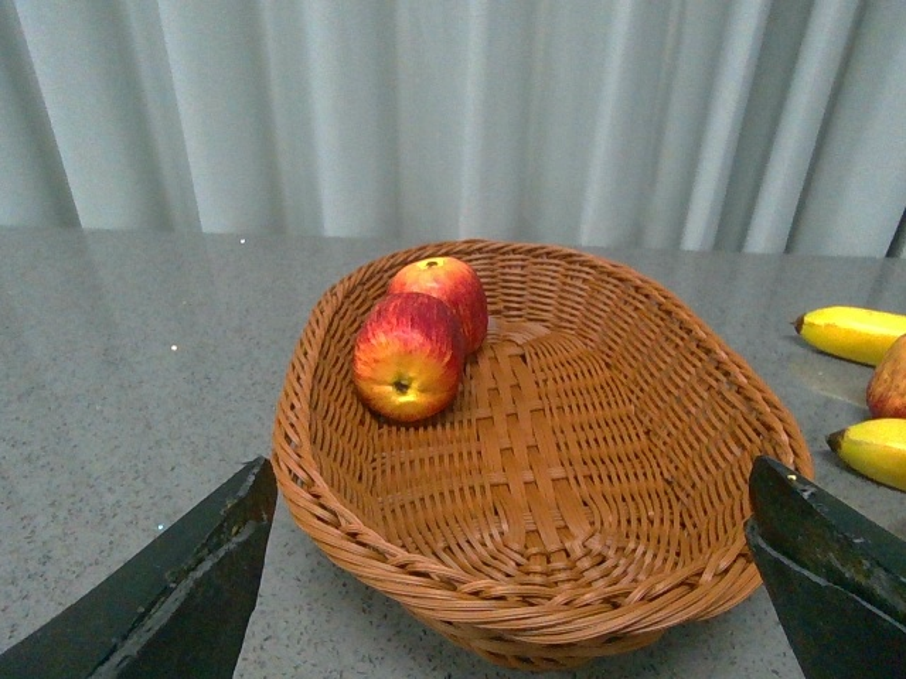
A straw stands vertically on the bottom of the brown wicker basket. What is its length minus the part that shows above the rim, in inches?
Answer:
2.2 in
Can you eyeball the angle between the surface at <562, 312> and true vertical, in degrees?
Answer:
21 deg
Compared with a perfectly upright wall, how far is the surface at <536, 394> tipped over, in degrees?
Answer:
88 deg
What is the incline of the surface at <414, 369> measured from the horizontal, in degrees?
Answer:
88 deg
